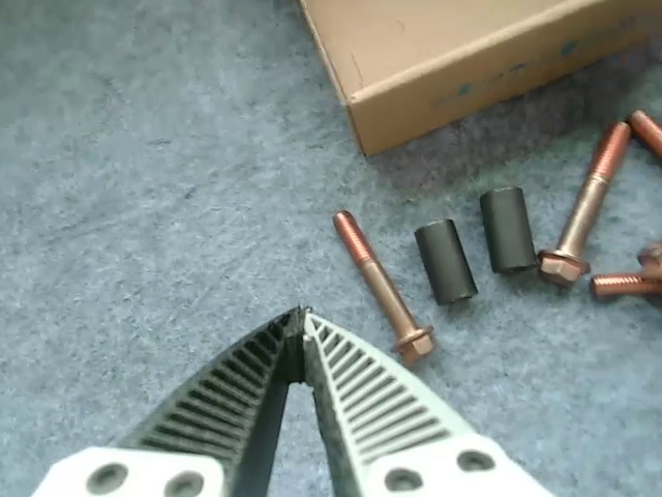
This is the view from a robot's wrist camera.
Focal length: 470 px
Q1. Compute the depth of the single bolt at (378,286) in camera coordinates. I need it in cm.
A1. 20.3 cm

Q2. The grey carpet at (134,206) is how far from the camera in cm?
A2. 24.9 cm

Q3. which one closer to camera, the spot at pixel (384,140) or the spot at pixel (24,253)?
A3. The spot at pixel (384,140)

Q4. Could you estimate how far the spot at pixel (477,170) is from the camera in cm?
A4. 21.2 cm

